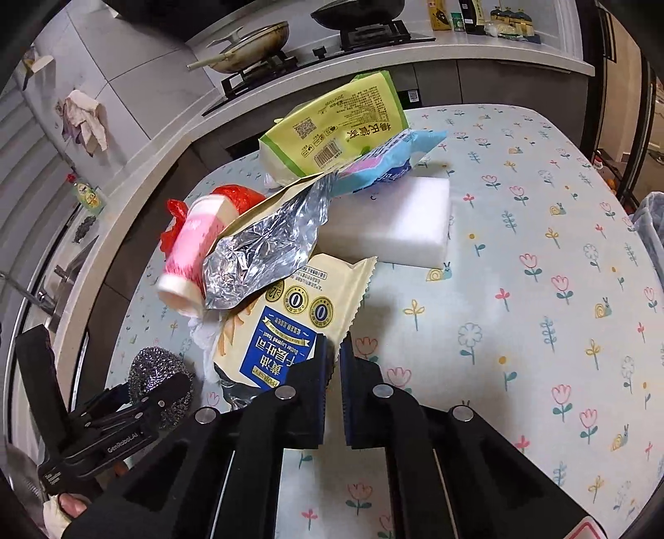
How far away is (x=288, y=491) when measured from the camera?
4.94 inches

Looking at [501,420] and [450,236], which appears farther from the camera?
[450,236]

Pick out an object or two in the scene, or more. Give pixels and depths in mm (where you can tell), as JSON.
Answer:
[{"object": "foil-lined pouch", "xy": [265, 248], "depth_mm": 145}, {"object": "stove", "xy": [332, 37]}, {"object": "white sponge block", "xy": [394, 224], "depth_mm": 172}, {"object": "light blue packet", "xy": [390, 162], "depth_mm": 159}, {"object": "yellow-green packet", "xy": [332, 128], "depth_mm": 243}]

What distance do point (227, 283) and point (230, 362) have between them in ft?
0.17

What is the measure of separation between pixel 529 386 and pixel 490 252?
101 millimetres

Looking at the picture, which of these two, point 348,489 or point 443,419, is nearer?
point 443,419

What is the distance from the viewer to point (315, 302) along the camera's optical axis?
133 millimetres

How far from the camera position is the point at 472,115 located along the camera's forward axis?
0.27 metres

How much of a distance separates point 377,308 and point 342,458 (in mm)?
105

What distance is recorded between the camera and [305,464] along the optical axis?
5.28 inches

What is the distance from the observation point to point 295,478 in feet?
0.43

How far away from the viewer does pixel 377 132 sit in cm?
25.0

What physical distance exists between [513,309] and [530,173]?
0.16 metres

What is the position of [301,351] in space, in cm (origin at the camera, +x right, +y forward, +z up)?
(-1.7, 12.9, -3.8)

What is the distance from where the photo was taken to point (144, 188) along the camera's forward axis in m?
0.47

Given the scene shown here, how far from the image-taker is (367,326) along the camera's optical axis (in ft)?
0.57

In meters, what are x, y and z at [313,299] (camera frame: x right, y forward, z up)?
(-0.011, 0.134, -0.011)

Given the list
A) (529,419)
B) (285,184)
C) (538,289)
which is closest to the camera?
(529,419)
